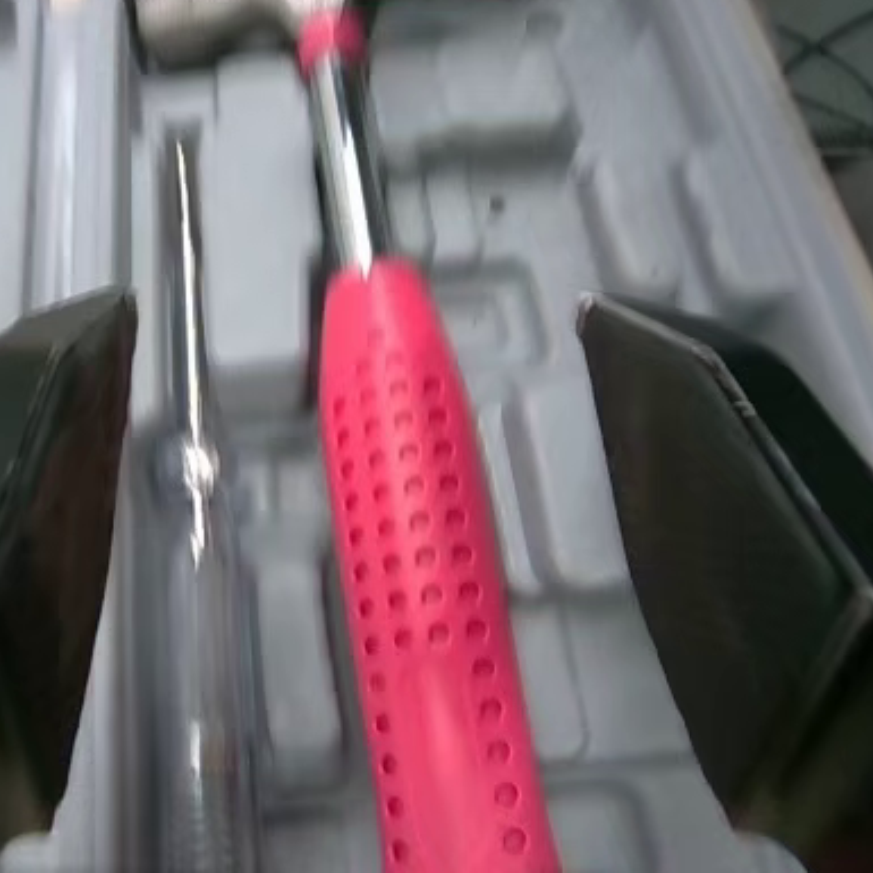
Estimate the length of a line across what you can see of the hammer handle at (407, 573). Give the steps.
Actual span ≈ 2.0 cm
Edge pixels: (343, 583), (500, 559)
Span in the image = √((500 − 343)² + (583 − 559)²) = 159 px
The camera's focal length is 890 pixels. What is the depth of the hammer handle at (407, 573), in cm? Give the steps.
Depth = focal length × actual span ÷ span in the image = 890 × 2.0 ÷ 159 = 11.2 cm
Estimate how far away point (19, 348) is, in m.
0.076
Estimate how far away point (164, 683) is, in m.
0.119
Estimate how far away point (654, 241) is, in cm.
14.5
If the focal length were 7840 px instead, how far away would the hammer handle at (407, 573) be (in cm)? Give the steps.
Depth = focal length × actual span ÷ span in the image = 7840 × 2.0 ÷ 159 = 98.6 cm
